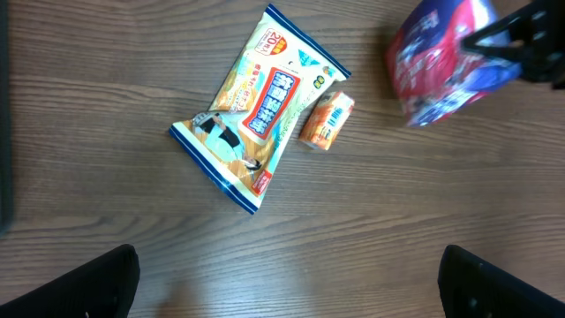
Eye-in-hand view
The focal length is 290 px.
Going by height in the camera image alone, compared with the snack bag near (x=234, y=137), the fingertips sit lower.
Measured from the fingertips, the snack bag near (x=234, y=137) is 25.4 cm away.
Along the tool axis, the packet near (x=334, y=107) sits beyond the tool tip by 28.1 cm.
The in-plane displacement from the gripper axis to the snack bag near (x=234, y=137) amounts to 5.7 cm to the left and 5.2 cm down.
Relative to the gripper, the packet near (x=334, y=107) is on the right.
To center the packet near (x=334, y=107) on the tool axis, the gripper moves 6.3 cm to the right and 2.7 cm down.
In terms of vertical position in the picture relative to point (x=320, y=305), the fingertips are further up.
